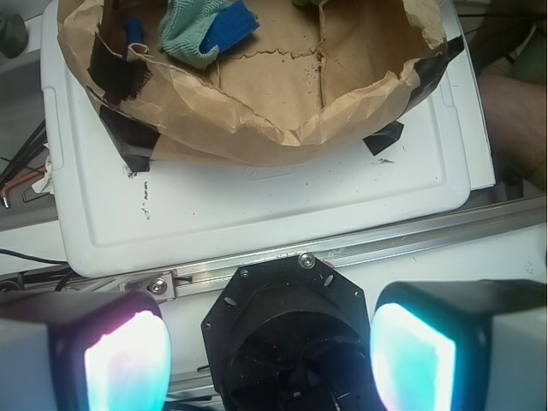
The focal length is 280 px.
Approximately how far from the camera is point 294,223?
24.1cm

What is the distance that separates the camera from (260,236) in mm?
239

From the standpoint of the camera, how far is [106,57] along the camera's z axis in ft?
0.387

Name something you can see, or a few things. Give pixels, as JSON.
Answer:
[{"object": "black round mount", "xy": [287, 329]}, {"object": "bottle", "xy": [134, 28]}]
